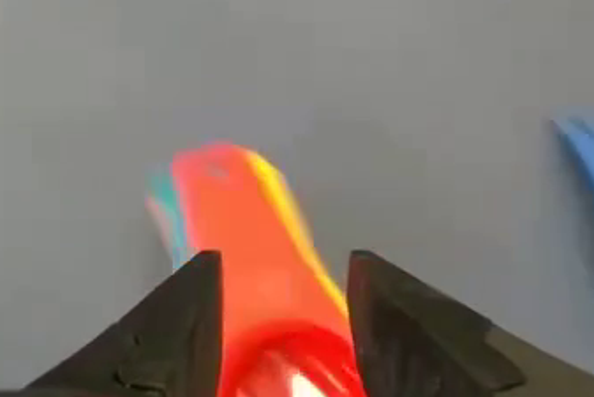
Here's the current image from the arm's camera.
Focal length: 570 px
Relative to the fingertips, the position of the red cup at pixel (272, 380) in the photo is lower.
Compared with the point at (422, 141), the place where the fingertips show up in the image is lower.
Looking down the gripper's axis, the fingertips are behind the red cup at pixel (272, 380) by 0.052 m.
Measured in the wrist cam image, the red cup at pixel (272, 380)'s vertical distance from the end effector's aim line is 0.068 m down.
